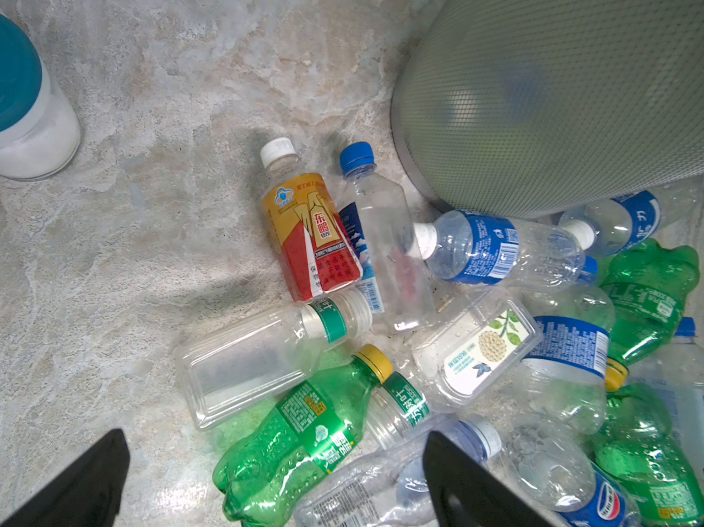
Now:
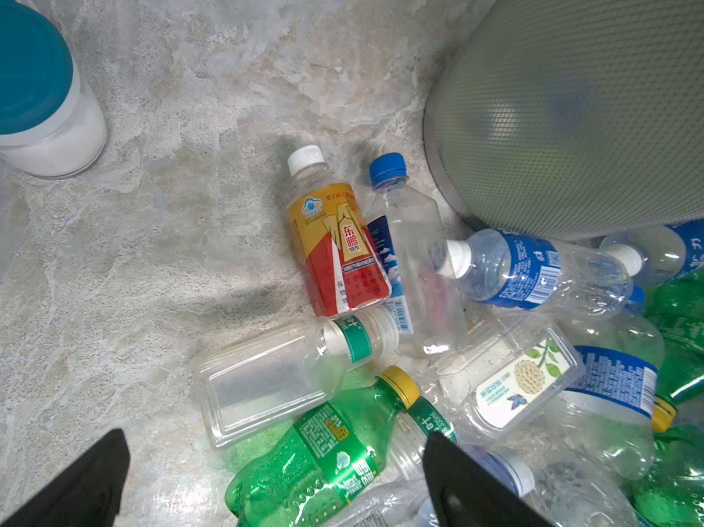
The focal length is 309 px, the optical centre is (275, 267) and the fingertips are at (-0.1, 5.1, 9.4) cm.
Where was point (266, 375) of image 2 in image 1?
[248, 360]
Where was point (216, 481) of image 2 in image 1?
[204, 464]
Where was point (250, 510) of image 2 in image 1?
[238, 488]
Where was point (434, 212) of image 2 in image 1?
[401, 197]
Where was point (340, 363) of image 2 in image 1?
[318, 345]
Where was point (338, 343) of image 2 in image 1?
[316, 325]
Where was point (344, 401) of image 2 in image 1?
[323, 379]
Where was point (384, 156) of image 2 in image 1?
[353, 145]
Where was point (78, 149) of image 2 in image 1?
[52, 150]
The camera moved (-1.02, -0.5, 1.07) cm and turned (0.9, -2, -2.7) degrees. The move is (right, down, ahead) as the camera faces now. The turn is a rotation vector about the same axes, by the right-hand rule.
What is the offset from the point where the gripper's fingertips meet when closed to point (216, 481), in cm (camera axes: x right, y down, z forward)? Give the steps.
Same point in image 1: (204, 464)
Lens distortion: small
Without the rotation = (204, 464) rotated by (-0.9, 2, 2.7) degrees = (205, 466)
Disparity in y = 466 - 481 = -15 px
Pixels from centre = 466 - 267 = 199 px
Depth = (focal length × move down - pixels from centre × move ahead) / disparity = (309 × (-0.5) - 199 × 1.07) / (-15) = (-154.5 - 212.93) / (-15) = -367.43 / (-15) = 24.5 cm
Right of the camera ≈ -4.7 cm
Down from the camera ≈ 15.9 cm
From the fingertips = (right, down, depth) - fingertips = (-4.7, 15.9, 24.5) - (-0.1, 5.1, 9.4) = (-4.6, 10.8, 15.1) cm
Between the fingers? no
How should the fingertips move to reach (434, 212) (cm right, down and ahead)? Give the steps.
Same point in image 1: (401, 197)
Lens distortion: small
Without the rotation = (401, 197) rotated by (-0.9, 2, 2.7) degrees = (416, 207)
Disparity in x = 416 - 434 = -18 px
Pixels from centre = 416 - 275 = 141 px
Depth = (focal length × move right - pixels from centre × move ahead) / disparity = (309 × (-1.02) - 141 × 1.07) / (-18) = (-315.18 - 150.87) / (-18) = -466.05 / (-18) = 25.9 cm
Right of the camera ≈ 13.4 cm
Down from the camera ≈ -4.3 cm
From the fingertips = (right, down, depth) - fingertips = (13.4, -4.3, 25.9) - (-0.1, 5.1, 9.4) = (13.5, -9.4, 16.5) cm
Between the fingers? no
